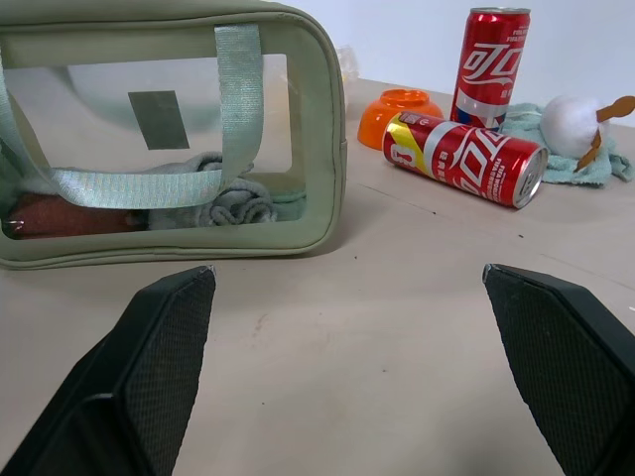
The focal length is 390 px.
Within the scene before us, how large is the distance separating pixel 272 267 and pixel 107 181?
115 mm

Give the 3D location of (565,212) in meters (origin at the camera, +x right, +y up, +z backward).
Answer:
(0.207, 0.021, -0.319)

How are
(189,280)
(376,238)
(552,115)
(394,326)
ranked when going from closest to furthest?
1. (189,280)
2. (394,326)
3. (376,238)
4. (552,115)

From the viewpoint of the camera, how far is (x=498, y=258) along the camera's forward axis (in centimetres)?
26.9

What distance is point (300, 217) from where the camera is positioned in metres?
0.264

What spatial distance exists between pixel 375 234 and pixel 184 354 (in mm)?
235

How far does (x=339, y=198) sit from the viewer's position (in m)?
0.258

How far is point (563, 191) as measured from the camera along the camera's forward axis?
13.96 inches

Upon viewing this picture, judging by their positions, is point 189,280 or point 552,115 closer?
point 189,280

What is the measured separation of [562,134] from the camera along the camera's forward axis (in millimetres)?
372

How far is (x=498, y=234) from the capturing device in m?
0.294

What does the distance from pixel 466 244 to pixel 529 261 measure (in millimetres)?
42

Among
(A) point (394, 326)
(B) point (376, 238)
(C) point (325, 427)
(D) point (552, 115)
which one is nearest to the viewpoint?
(C) point (325, 427)

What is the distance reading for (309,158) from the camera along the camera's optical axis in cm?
24.3

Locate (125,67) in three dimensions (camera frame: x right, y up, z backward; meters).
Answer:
(-0.114, 0.104, -0.238)

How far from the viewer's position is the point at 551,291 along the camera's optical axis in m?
0.076

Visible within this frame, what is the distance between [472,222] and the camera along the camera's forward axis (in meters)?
0.309

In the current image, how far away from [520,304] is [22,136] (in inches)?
10.43

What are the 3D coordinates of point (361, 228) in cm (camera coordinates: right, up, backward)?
(3.8, 0.7, -30.6)

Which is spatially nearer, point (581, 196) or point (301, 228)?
point (301, 228)

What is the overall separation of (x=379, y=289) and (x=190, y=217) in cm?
12.9

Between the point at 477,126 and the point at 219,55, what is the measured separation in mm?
284

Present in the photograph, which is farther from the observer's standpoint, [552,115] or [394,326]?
[552,115]
